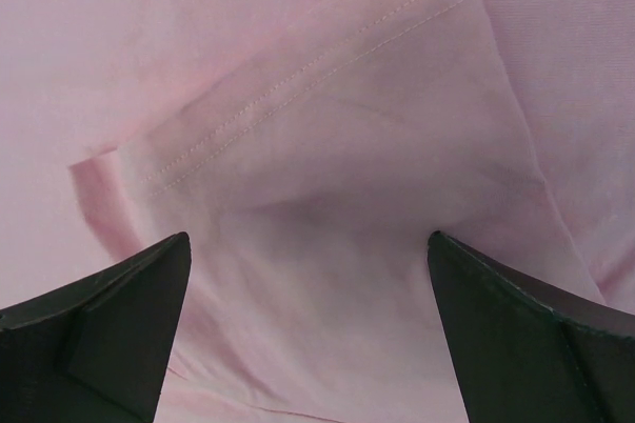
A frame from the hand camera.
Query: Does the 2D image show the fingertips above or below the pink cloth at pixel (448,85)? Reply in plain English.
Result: In the 2D image, the fingertips are below the pink cloth at pixel (448,85).
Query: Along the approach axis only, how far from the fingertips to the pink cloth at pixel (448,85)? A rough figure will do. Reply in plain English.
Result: Depth-wise, along the approach, the pink cloth at pixel (448,85) lies in front of the fingers by 3 centimetres.
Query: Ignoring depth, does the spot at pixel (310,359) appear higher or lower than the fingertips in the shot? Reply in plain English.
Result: The spot at pixel (310,359) is lower in the shot.
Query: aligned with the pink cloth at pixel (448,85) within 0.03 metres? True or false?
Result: False
